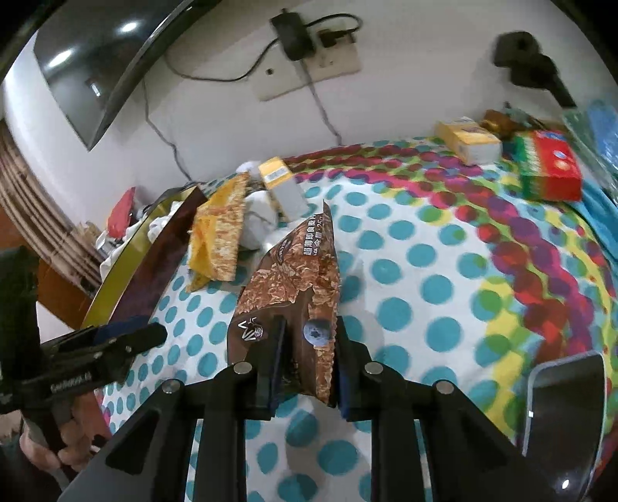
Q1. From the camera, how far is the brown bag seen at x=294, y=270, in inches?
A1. roughly 5.4 in

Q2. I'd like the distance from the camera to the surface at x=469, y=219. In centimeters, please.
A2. roughly 17.1 cm

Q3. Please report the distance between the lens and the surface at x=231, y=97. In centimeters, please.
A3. roughly 32.6 cm

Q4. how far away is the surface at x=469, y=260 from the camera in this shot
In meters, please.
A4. roughly 0.150 m

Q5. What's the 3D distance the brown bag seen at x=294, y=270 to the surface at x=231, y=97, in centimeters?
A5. roughly 36.9 cm

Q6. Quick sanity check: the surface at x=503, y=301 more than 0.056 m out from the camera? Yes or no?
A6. yes

